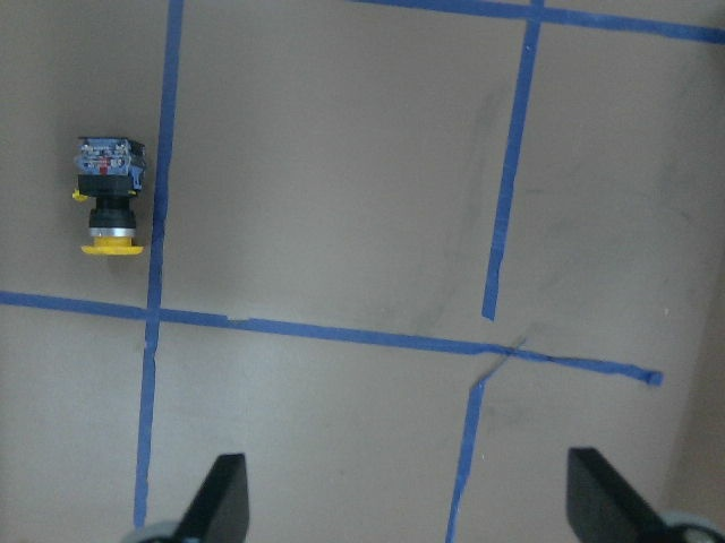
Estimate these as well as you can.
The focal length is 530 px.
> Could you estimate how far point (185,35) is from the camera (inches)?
Roughly 14.2 in.
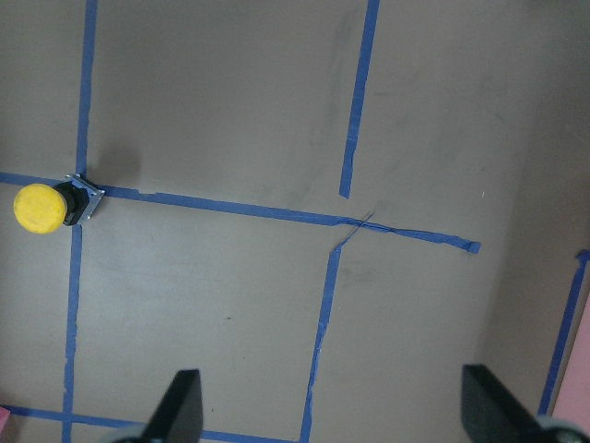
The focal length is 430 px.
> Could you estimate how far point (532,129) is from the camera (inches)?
Roughly 15.5 in.
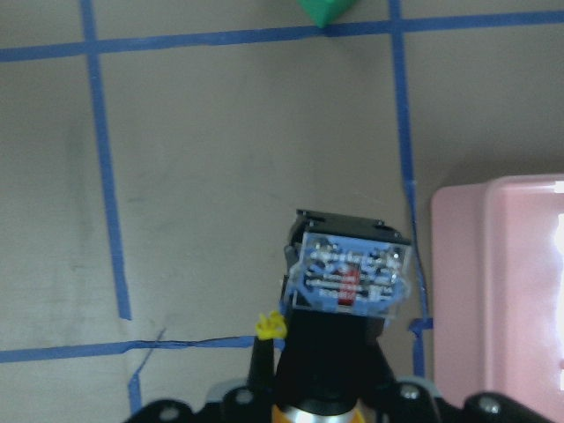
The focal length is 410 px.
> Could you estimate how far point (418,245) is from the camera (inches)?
Roughly 13.2 in.
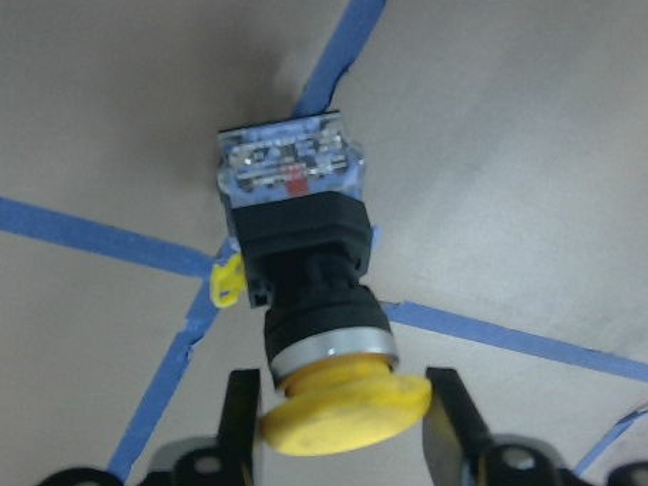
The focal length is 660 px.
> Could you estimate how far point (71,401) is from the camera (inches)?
Roughly 8.0 in.
